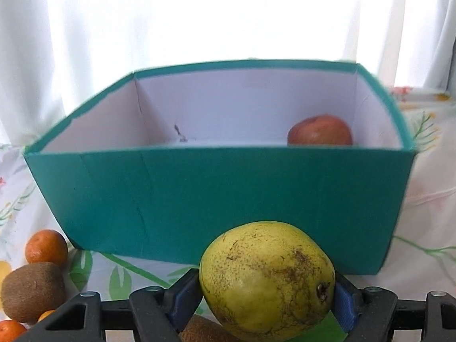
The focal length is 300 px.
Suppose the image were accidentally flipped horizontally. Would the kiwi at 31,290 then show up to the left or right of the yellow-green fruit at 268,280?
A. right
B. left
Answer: A. right
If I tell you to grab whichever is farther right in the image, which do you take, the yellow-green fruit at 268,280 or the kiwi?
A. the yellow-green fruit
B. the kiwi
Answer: A. the yellow-green fruit
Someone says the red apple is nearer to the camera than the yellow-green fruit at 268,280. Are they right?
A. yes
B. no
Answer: B. no
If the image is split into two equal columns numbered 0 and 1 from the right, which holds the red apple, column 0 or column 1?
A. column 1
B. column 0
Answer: B. column 0
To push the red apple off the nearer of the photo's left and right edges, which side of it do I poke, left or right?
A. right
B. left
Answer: B. left
